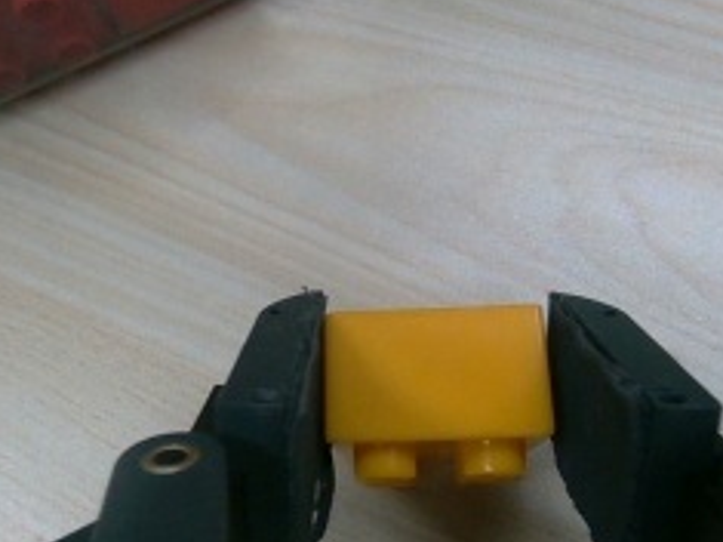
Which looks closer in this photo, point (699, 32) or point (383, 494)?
point (383, 494)

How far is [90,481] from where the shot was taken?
0.407ft

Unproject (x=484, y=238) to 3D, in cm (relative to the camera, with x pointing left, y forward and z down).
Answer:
(-2.5, 13.6, -0.6)

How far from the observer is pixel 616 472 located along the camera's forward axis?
0.074 metres

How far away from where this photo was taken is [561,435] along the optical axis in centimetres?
9.1

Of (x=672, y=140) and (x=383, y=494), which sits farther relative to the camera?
(x=672, y=140)

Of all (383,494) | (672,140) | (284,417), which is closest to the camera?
(284,417)

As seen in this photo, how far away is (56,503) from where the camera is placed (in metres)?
0.123

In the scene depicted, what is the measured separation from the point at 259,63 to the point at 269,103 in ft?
0.037

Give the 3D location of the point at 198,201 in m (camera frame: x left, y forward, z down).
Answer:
(0.035, 0.144, -0.015)

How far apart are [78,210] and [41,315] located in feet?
0.078

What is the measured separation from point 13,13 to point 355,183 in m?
0.073

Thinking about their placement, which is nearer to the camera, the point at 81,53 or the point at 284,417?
the point at 284,417

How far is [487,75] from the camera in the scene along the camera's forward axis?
0.492 ft

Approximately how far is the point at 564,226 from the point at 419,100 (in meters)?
0.042

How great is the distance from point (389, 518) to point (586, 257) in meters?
0.064

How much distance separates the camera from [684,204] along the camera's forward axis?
5.33 inches

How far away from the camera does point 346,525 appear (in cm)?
11.8

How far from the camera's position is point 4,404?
131 millimetres

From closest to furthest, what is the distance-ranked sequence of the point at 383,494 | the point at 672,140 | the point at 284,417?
the point at 284,417 < the point at 383,494 < the point at 672,140

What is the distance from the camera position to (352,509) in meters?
0.119

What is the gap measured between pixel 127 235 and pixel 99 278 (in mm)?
11

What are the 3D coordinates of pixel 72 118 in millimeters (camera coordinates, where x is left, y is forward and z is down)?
(65, 154, -34)
